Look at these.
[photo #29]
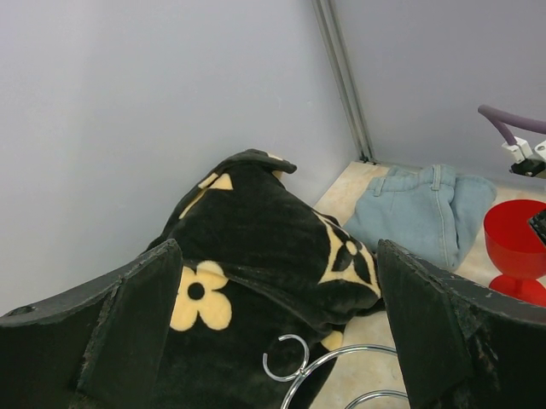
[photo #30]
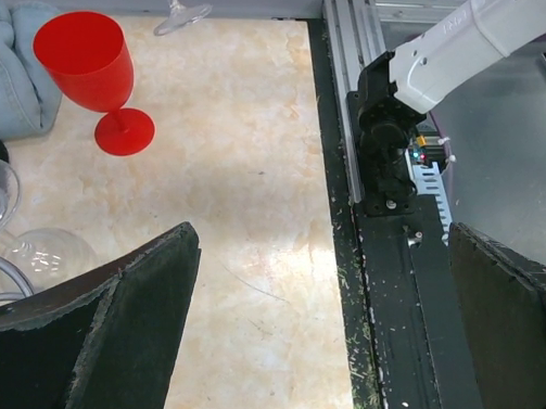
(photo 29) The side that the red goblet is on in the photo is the right.
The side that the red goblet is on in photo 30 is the left.
